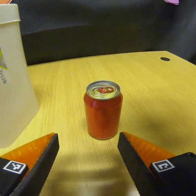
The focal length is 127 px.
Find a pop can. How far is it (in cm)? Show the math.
Pixel: (103, 109)
Opposite edges: (85, 110), (121, 110)
Apparent size = 121 - 85 = 36 px
Actual size ~ 5.4 cm
Distance = focal length * actual size / apparent size = 127 * 5.4 / 36 = 19.1 cm
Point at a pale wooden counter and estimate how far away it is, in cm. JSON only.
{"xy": [179, 97], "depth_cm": 32.1}
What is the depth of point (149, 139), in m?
0.211
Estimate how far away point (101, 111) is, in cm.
17.8
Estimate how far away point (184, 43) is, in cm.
59.6
